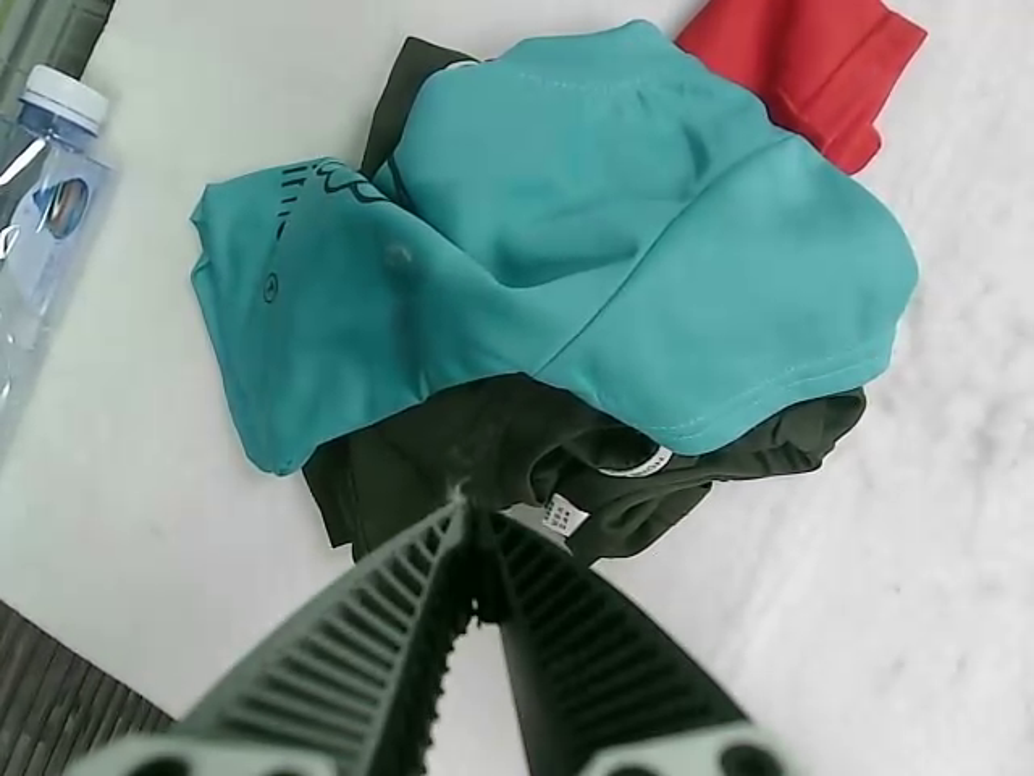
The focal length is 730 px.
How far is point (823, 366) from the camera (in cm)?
23.7
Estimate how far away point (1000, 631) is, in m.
0.25
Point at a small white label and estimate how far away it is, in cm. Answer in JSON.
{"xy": [566, 516], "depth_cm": 27.1}
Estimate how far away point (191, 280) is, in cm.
34.2
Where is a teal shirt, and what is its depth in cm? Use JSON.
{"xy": [611, 233], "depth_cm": 22.3}
